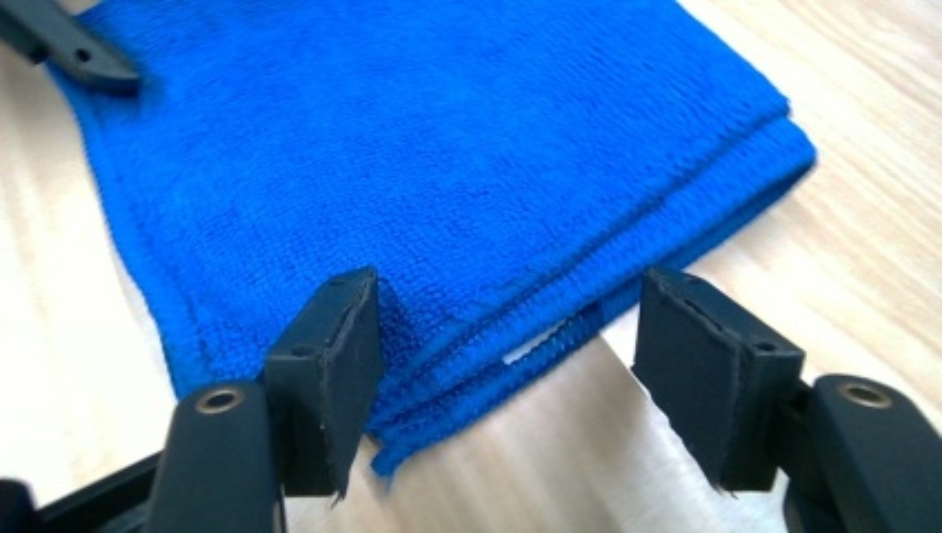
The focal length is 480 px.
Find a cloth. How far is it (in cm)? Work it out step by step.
Pixel: (445, 143)
Edges: (114, 238), (725, 238)
Size in the image = 725 - 114 = 611 px
Actual size ≈ 15.2 cm
Depth = focal length · actual size / size in the image = 480 · 15.2 / 611 = 11.9 cm
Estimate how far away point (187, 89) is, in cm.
13.6
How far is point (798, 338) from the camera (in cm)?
11.7
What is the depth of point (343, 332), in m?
0.07
